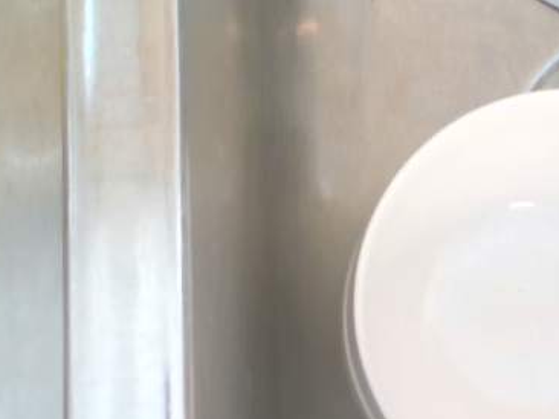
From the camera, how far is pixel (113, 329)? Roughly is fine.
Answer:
22cm, roughly.
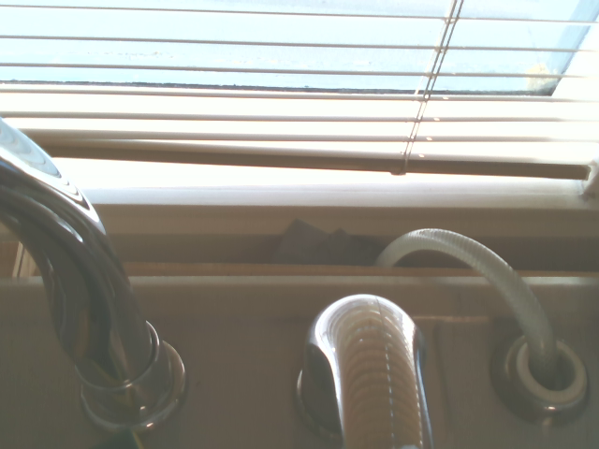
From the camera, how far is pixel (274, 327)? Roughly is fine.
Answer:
42cm, roughly.
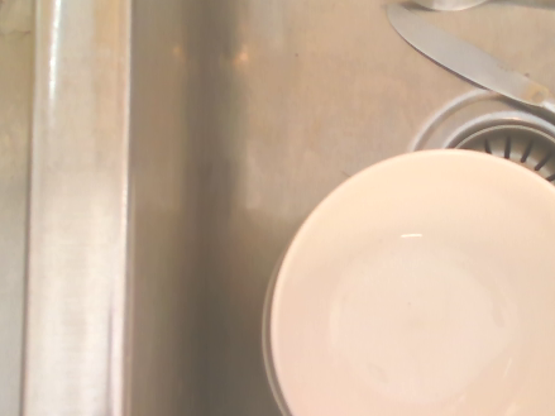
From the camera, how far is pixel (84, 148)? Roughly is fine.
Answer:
23cm, roughly.
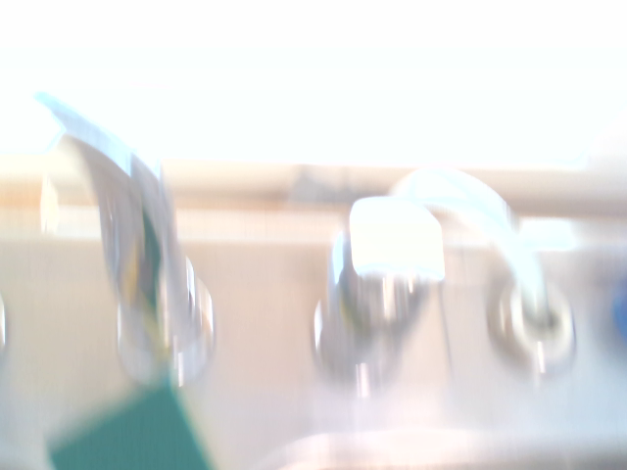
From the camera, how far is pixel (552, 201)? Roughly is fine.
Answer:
58cm, roughly.
